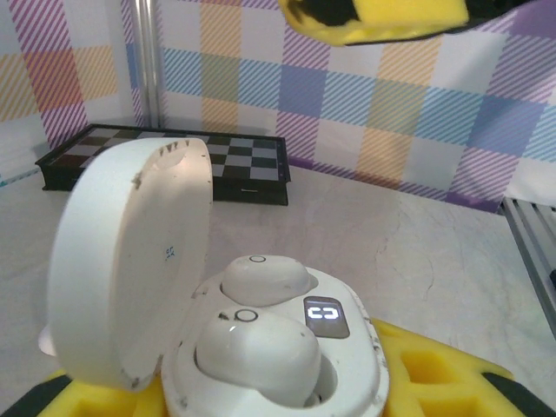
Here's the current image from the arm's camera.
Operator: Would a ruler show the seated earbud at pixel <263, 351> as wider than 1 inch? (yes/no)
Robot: no
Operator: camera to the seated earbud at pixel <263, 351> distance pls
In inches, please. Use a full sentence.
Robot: The camera depth at the seated earbud at pixel <263, 351> is 2.0 inches.
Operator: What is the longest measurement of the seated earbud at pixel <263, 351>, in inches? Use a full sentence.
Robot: At full length, the seated earbud at pixel <263, 351> measures close to 0.8 inches.
